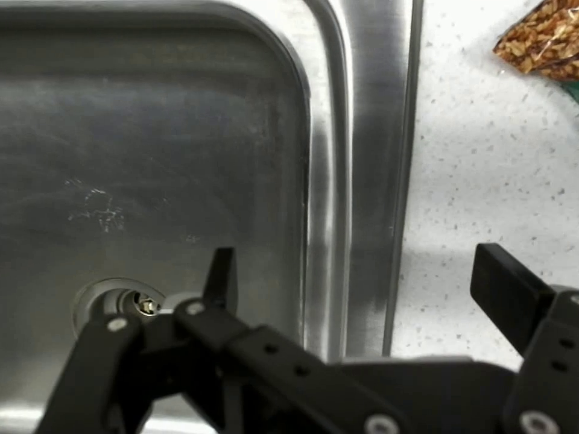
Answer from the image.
[INFO] the point at [455, 245] depth value: 23.7 centimeters
[INFO] the point at [193, 174] depth (from camera): 36.6 centimeters
[INFO] the point at [224, 91] range from camera: 33.7 centimeters
[INFO] the point at [480, 221] z-depth: 23.1 centimeters
